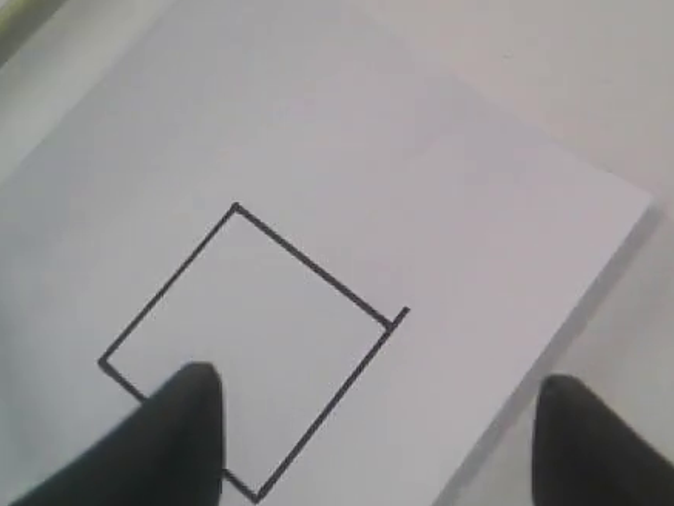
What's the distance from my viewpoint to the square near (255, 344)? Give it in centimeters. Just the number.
30

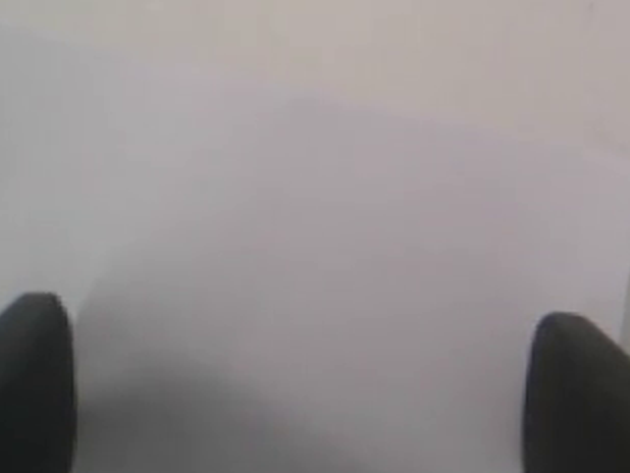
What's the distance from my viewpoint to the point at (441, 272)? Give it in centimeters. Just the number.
13

